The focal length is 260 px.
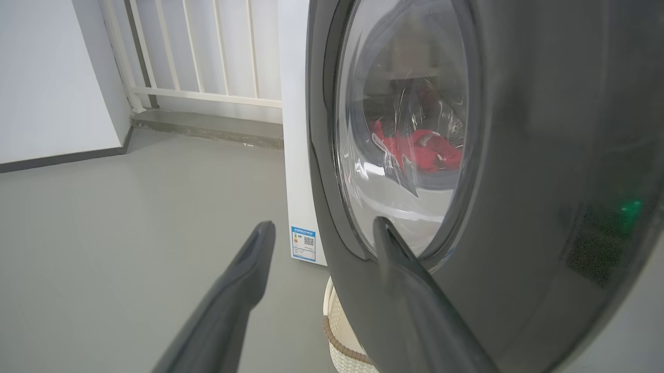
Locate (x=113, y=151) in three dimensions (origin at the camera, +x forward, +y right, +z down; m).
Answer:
(1.125, -0.998, -0.141)

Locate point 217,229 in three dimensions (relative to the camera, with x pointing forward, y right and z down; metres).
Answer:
(0.785, -0.354, 0.147)

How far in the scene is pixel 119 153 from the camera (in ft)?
3.789

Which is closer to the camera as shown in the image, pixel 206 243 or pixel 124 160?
pixel 206 243

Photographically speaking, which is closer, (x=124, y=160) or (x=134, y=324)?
(x=134, y=324)

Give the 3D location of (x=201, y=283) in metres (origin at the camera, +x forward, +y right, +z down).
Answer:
(0.611, -0.317, 0.248)

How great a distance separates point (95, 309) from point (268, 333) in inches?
15.31

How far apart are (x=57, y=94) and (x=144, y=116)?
0.372 metres

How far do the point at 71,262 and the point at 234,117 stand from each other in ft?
2.998

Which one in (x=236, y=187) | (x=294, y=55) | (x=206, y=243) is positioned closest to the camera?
(x=294, y=55)

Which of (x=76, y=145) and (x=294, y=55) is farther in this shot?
(x=76, y=145)

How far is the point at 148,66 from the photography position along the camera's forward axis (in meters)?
1.164

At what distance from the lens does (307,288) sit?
0.621m

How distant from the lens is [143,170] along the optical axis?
108.3cm

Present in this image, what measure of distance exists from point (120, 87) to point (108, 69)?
0.383ft

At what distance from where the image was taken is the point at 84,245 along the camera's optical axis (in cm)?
69.2

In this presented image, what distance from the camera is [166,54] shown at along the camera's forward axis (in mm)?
1131

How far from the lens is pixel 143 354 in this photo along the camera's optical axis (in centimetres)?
46.0

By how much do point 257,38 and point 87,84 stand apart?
0.703 meters

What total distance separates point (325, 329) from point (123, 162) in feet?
4.082

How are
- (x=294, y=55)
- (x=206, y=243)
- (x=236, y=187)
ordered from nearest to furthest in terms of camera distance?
1. (x=294, y=55)
2. (x=206, y=243)
3. (x=236, y=187)

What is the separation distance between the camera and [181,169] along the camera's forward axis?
1.096 m

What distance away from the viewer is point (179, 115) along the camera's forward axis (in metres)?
1.350
